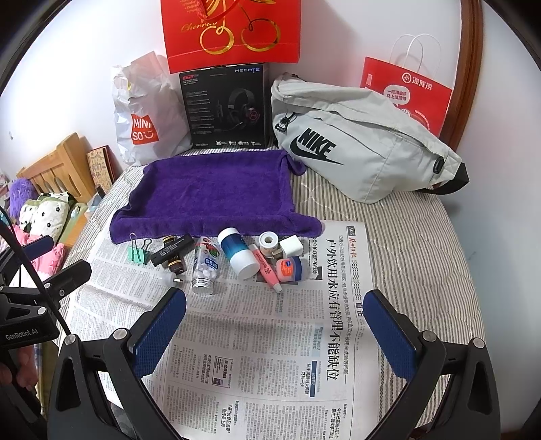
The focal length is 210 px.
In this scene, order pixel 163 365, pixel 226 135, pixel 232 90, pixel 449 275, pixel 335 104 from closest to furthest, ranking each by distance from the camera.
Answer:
pixel 163 365, pixel 449 275, pixel 335 104, pixel 232 90, pixel 226 135

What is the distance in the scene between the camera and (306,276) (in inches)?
11.65

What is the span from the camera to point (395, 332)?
6.9 centimetres

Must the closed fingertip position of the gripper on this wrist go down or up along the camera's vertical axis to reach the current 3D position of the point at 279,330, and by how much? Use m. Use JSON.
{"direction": "down", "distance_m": 0.088}

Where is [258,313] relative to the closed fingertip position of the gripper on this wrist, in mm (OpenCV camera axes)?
(-23, 72, 127)

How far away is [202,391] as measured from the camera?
7.31 inches

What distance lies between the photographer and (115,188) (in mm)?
444

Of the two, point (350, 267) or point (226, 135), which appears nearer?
point (350, 267)

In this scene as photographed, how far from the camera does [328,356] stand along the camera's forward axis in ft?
0.72

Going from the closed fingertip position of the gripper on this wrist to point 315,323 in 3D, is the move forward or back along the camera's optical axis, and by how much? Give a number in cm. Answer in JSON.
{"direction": "forward", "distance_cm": 10.9}

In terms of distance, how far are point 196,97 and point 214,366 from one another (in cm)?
54.6

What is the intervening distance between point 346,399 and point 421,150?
383 millimetres

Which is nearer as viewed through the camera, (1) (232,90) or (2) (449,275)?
(2) (449,275)

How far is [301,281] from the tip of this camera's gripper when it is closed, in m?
0.17

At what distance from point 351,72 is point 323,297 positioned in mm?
535

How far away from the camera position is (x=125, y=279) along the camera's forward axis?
0.917 ft

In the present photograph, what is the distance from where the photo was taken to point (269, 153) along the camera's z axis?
0.44 meters

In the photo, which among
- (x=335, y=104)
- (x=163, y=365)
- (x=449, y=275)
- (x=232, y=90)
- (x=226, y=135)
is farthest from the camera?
(x=226, y=135)

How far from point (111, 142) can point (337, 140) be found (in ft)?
2.82

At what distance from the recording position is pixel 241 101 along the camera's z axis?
419 mm

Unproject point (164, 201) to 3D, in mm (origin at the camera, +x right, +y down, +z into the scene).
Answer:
(-234, -61, 394)

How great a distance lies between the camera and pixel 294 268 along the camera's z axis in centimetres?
28.0

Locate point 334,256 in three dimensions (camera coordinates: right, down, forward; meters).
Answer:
(0.091, 0.041, 0.312)

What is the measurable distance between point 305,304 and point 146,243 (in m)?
0.30

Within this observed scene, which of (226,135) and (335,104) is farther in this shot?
(226,135)

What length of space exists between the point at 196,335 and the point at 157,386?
9.7cm

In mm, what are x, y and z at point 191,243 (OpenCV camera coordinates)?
(-136, 21, 318)
